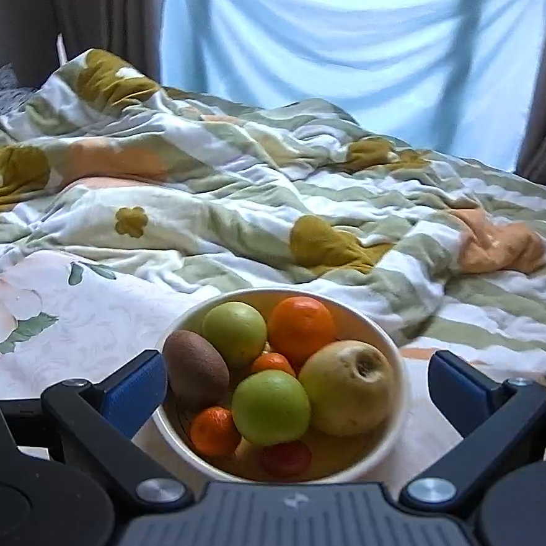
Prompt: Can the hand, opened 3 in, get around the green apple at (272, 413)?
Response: yep

